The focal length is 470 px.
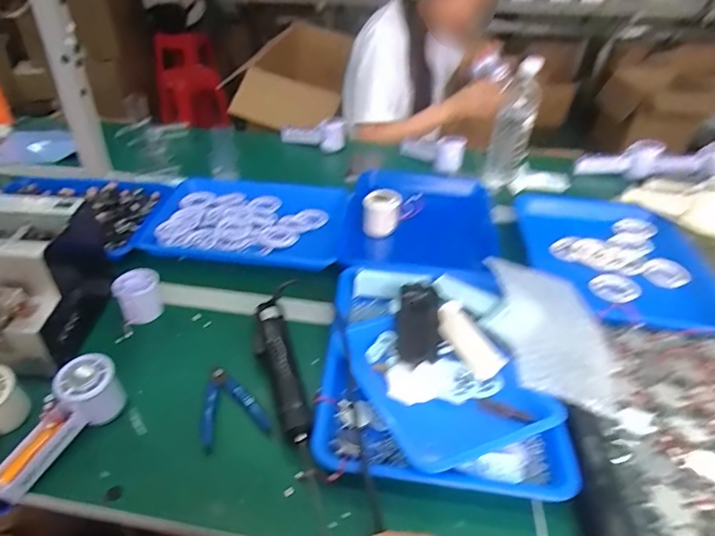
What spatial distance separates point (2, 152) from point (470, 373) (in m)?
1.187

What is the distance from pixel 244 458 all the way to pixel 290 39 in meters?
1.713

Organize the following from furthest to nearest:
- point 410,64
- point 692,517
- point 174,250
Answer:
point 410,64 > point 174,250 > point 692,517

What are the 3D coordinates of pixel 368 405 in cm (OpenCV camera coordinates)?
(1.1, 15.5, 52.4)

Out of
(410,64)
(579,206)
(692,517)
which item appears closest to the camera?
(692,517)

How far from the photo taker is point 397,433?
50.9 centimetres

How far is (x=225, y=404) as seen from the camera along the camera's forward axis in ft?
1.692

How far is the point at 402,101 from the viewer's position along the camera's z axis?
1305 millimetres

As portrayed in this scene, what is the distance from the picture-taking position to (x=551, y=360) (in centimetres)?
52.4

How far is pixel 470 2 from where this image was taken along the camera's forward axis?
128.3 centimetres

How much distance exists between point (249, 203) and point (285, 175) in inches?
10.69

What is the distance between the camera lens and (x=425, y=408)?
52.5cm

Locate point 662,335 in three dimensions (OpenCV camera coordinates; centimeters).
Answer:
(37.4, 8.7, 62.8)

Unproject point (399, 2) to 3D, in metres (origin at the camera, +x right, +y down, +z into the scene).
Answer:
(0.090, -0.608, 1.162)

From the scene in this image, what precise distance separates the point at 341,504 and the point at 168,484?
0.178 metres

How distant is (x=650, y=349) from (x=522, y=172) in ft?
1.796

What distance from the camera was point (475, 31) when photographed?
4.528 feet

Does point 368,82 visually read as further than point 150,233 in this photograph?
Yes

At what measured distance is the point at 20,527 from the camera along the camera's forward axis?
0.800 metres

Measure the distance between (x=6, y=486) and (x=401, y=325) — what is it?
1.502ft

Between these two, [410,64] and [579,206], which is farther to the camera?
[410,64]

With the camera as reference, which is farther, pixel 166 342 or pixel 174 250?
pixel 174 250

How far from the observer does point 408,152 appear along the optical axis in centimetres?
112.7
